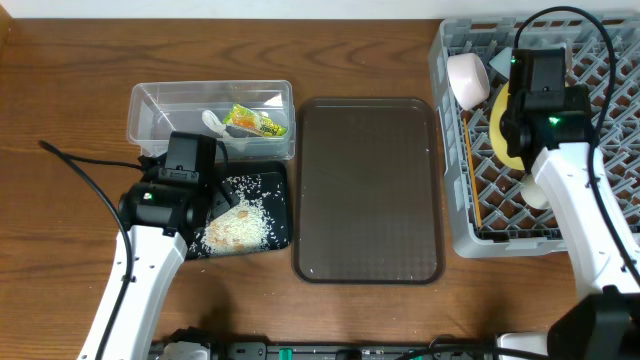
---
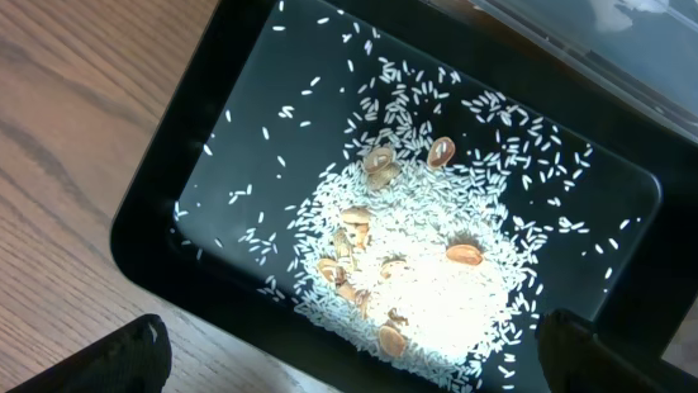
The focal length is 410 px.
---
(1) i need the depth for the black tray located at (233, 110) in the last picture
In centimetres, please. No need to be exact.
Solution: 23
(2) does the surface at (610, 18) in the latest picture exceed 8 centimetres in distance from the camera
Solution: Yes
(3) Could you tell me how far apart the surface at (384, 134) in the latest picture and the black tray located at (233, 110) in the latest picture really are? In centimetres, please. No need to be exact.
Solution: 9
